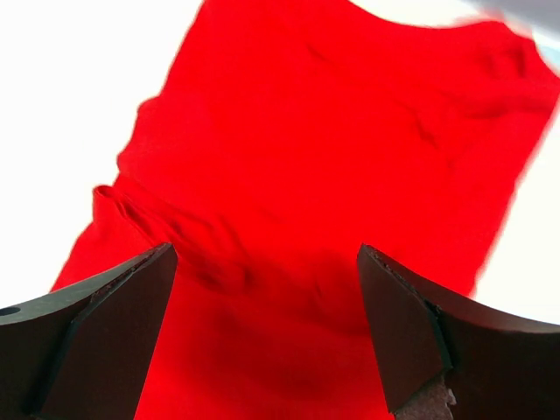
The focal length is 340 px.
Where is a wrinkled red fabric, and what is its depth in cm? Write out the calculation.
Position in the image: (332, 131)
Endpoints: (132, 135), (472, 291)
Size in the image = √((472 - 132)² + (291 - 135)²) = 374 px
True size ≈ 24.2 cm
Depth = focal length × true size / size in the image = 340 × 24.2 / 374 = 22.0 cm
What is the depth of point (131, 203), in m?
0.23
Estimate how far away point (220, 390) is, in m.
0.21
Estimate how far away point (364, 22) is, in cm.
23.8
